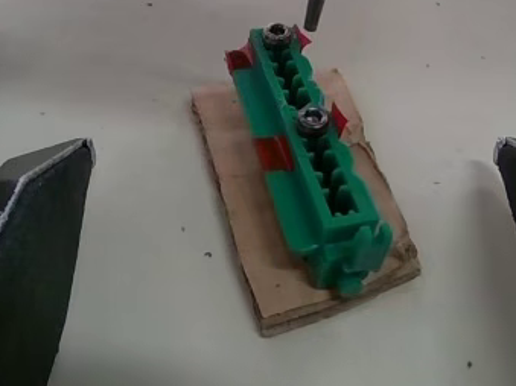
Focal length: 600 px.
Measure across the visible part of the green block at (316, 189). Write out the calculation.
True span ≈ 4.5 cm
Edges: (251, 55), (362, 284)
Span in the image = √((362 − 251)² + (284 − 55)²) = 254 px
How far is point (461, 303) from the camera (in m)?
0.09
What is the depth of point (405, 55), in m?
0.13
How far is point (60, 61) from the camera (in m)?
0.13
